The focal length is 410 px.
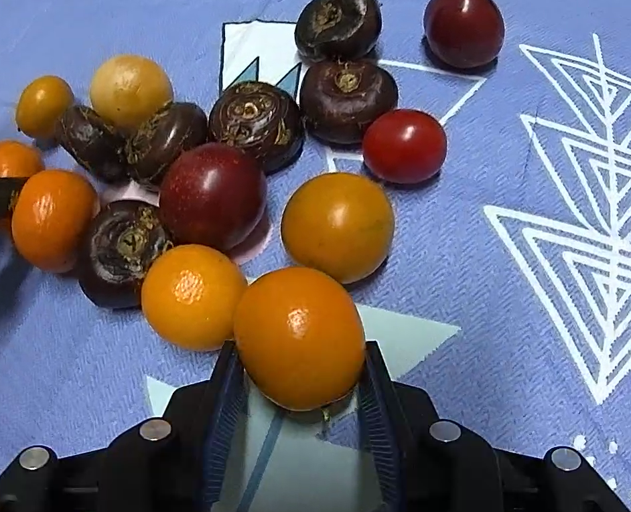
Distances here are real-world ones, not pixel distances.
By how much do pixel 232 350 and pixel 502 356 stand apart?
89mm

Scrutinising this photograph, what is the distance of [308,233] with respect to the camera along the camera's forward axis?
127mm

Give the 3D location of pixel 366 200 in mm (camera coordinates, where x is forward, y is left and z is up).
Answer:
(126, -16, 17)

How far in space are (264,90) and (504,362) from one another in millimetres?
138

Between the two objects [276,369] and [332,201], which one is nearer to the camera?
[276,369]

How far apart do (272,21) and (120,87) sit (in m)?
0.096

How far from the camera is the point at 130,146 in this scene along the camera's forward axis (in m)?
0.160

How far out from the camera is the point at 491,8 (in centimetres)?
14.8

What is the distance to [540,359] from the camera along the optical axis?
0.126 m

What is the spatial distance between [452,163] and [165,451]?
0.470 ft

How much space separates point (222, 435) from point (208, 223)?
0.242 feet

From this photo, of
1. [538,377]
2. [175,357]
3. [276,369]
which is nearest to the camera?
[276,369]

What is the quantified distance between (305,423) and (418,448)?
6.4cm

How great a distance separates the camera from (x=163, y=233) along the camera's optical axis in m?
0.146

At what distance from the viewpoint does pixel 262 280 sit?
0.372 ft

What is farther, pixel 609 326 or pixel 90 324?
pixel 90 324

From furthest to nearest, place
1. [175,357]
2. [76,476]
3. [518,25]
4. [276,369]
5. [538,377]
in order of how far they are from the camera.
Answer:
1. [518,25]
2. [175,357]
3. [538,377]
4. [276,369]
5. [76,476]

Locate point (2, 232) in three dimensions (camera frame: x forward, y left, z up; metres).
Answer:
(0.182, 0.174, 0.012)

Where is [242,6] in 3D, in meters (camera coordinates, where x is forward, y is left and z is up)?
(0.214, 0.043, 0.151)

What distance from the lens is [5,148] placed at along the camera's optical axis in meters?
0.155

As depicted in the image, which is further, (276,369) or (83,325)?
(83,325)

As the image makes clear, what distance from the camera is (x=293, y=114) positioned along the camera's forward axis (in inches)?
6.23

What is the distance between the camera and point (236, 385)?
10.7 cm
